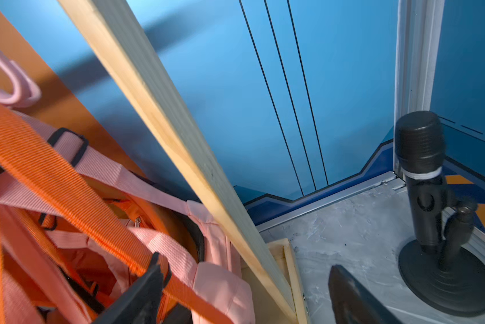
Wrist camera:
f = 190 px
1. After a quarter turn clockwise of the image, which of the pink strap located at 20,245 or the orange strap located at 28,157 lies closer to the right edge?
The orange strap.
2. If the gripper's shell got scuffed by the pink strap located at 20,245, which side, left or right in the camera's view, would the scuff least likely be on?
Right.
3. If a point cloud filter discards everything beyond a cutoff distance, which of the orange strap located at 28,157 or the pink strap located at 20,245 could survive while the other is cut?
The orange strap.
4. Reading the photo row by row from the bottom, which of the orange strap located at 28,157 or the pink strap located at 20,245 would you reach first?
The pink strap.
